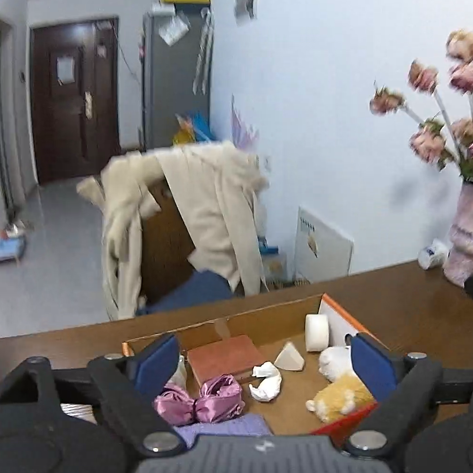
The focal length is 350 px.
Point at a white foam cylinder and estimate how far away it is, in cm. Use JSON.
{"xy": [318, 332], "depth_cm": 51.1}
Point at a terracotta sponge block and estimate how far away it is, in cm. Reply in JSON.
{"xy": [228, 360], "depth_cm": 47.5}
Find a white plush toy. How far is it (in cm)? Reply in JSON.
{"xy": [334, 357], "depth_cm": 46.9}
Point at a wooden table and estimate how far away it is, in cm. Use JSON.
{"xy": [410, 315], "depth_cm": 63.6}
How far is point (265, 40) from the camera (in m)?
1.670
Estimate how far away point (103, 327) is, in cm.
56.3
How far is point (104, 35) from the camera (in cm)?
338.7
